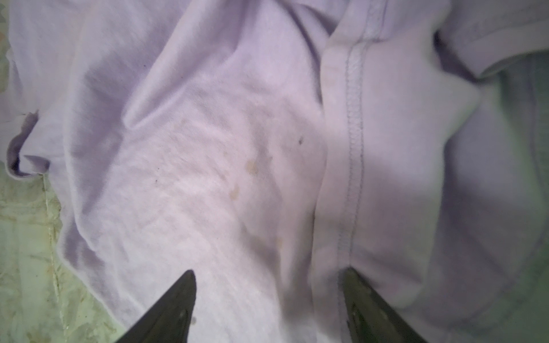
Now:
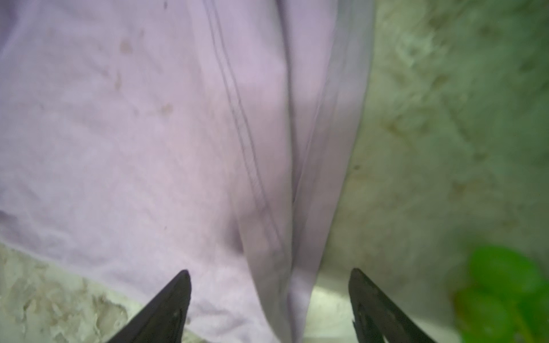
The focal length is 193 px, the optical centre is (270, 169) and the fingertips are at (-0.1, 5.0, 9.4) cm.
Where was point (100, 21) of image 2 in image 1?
[231, 131]
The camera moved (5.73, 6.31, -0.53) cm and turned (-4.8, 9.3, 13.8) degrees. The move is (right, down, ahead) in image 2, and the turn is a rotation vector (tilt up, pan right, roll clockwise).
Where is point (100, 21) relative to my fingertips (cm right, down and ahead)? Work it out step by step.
In image 1: (231, 131)
Lens distortion: small
Corrected for the turn = (231, 131) rotated by (4.8, -9.3, -13.8) degrees = (185, 127)
Disparity in y = 127 - 21 = 106 px
Pixels from centre = 127 - 169 = -42 px
Depth = (focal length × move down - pixels from centre × move ahead) / disparity = (193 × 6.31 - (-42) × (-0.53)) / 106 = (1217.83 - 22.26) / 106 = 1195.57 / 106 = 11.3 cm
Right of the camera ≈ -10.0 cm
Down from the camera ≈ -8.2 cm
Offset = (right, down, depth) - fingertips = (-10.0, -8.2, 11.3) - (-0.1, 5.0, 9.4) = (-9.9, -13.2, 1.9) cm
Between the fingers? no
